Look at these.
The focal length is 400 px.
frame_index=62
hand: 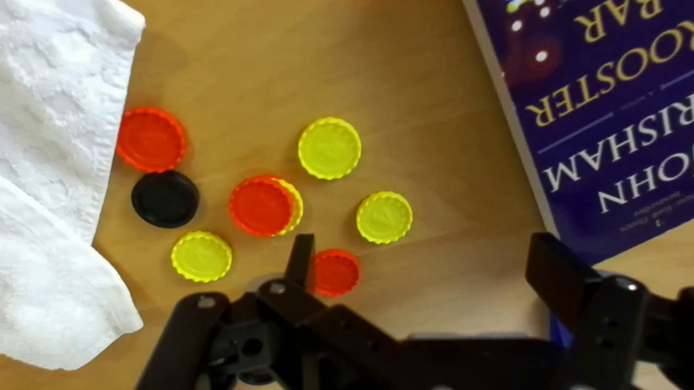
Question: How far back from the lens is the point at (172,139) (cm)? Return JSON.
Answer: {"result_cm": 19}

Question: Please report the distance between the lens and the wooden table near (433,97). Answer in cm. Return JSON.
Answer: {"result_cm": 20}

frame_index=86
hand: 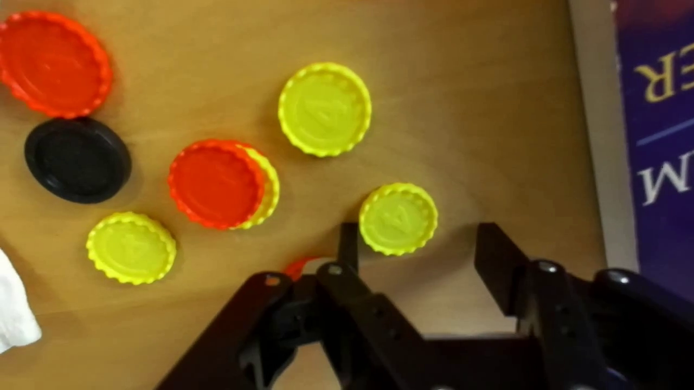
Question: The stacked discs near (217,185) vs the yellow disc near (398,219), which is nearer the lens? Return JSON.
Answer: {"result": "stacked discs"}

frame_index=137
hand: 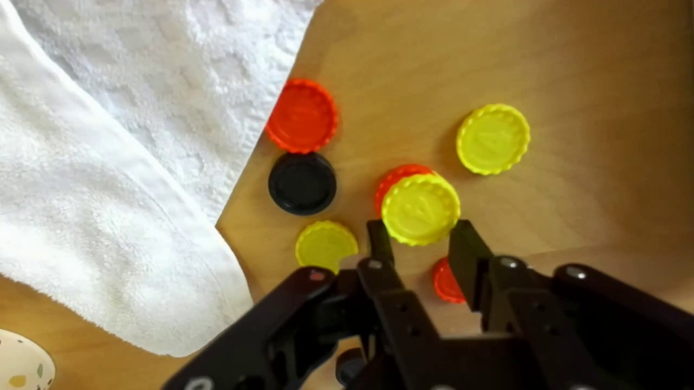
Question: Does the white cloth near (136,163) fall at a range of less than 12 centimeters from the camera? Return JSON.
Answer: {"result": false}

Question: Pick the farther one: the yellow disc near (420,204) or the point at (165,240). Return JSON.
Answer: {"result": "point at (165,240)"}

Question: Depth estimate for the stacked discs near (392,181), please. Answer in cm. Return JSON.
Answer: {"result_cm": 17}

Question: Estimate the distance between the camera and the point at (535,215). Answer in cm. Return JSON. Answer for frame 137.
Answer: {"result_cm": 20}

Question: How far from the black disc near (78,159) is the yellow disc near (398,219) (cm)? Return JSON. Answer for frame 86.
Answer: {"result_cm": 12}

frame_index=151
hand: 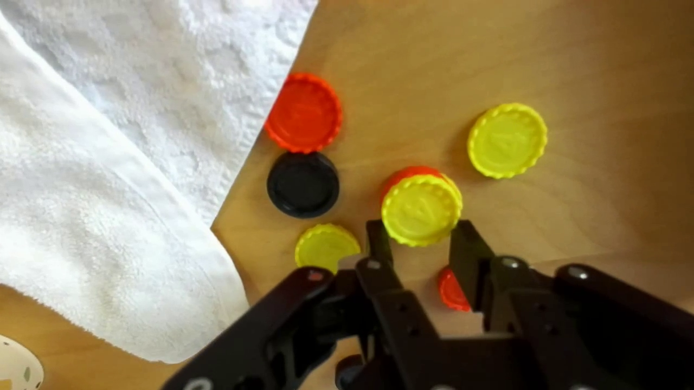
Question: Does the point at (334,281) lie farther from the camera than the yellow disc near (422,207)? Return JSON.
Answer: {"result": false}

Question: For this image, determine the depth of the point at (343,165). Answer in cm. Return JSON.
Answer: {"result_cm": 17}

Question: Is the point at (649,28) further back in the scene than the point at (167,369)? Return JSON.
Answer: {"result": false}

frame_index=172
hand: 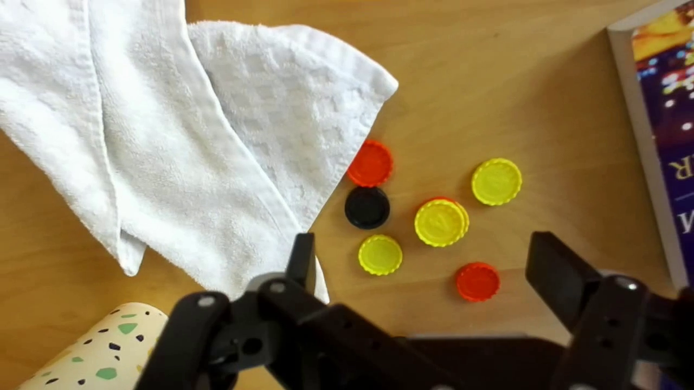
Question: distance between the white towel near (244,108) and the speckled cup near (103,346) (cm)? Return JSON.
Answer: {"result_cm": 20}

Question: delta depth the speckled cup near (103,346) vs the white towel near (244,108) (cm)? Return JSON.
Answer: {"result_cm": 4}

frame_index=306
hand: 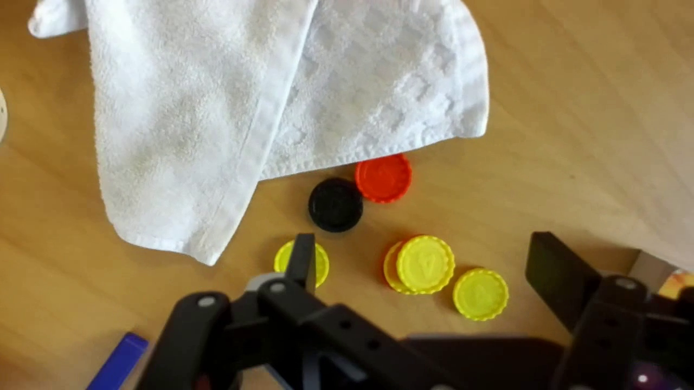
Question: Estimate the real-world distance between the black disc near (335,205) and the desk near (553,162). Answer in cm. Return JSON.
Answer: {"result_cm": 12}

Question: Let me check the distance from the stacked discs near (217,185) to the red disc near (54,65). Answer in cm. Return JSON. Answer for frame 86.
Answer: {"result_cm": 6}

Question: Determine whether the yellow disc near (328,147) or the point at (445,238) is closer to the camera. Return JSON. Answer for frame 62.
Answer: {"result": "yellow disc near (328,147)"}

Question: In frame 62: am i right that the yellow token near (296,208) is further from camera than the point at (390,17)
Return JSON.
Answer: {"result": true}

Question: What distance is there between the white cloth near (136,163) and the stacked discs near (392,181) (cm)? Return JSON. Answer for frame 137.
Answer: {"result_cm": 11}

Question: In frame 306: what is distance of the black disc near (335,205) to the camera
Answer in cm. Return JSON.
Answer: {"result_cm": 23}

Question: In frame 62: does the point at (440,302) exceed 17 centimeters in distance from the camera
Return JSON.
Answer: {"result": true}

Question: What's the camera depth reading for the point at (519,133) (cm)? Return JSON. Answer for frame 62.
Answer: {"result_cm": 19}

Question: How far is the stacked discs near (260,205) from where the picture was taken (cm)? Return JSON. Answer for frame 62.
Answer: {"result_cm": 20}

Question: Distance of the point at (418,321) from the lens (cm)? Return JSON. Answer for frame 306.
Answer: {"result_cm": 24}

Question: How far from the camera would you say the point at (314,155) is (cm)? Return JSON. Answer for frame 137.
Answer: {"result_cm": 18}

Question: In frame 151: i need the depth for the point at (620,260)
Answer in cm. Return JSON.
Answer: {"result_cm": 20}

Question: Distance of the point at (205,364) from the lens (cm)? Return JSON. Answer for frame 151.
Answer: {"result_cm": 9}

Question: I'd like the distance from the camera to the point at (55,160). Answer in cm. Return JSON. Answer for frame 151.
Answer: {"result_cm": 15}

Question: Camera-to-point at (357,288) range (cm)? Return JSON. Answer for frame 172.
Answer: {"result_cm": 31}

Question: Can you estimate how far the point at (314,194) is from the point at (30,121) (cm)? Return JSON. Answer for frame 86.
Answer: {"result_cm": 10}

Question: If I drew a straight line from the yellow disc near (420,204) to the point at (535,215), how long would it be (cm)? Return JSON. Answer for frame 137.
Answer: {"result_cm": 8}

